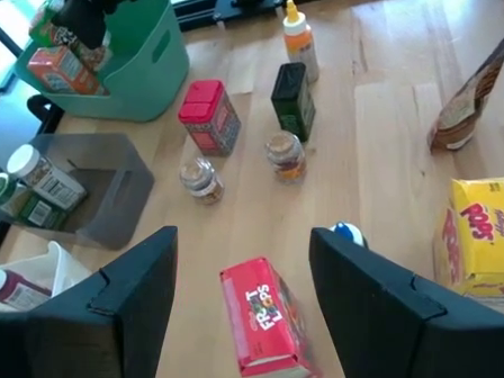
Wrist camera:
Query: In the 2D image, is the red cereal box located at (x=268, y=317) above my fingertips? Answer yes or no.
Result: no
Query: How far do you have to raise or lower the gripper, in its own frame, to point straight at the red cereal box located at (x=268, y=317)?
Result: down by 4.5 in
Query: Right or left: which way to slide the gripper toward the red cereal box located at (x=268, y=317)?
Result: right
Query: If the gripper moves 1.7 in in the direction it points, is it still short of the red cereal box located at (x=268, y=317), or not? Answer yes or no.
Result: yes
